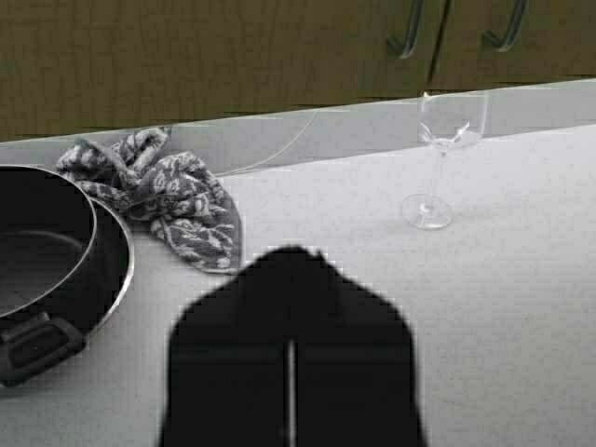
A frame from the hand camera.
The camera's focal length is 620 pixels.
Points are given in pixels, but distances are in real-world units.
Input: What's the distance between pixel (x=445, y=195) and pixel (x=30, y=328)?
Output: Roughly 22.6 inches
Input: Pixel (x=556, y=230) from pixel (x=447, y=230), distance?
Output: Roughly 5.9 inches
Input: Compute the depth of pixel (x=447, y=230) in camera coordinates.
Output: Roughly 32.4 inches
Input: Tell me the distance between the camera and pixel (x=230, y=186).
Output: Roughly 33.9 inches
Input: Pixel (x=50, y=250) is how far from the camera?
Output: Roughly 27.1 inches
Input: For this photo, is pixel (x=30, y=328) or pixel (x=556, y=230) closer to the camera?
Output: Pixel (x=30, y=328)
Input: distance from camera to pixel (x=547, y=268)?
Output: Roughly 30.8 inches
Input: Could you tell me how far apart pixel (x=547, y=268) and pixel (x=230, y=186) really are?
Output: Roughly 17.0 inches
